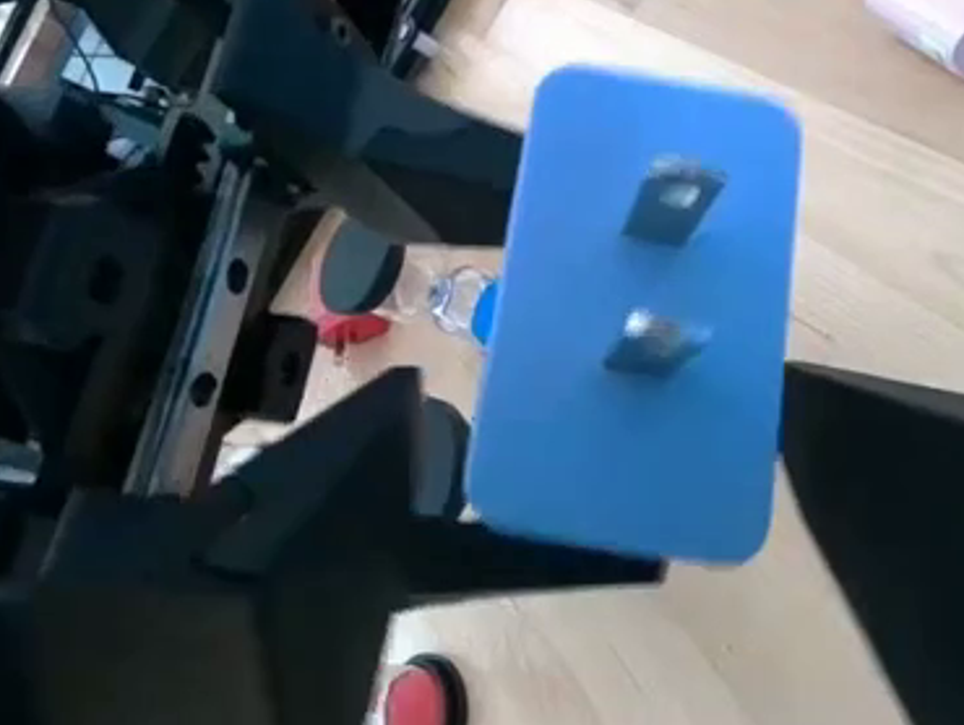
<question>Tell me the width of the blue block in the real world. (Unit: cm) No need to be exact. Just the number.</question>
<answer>3</answer>
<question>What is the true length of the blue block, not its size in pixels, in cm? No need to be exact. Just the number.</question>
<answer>5</answer>
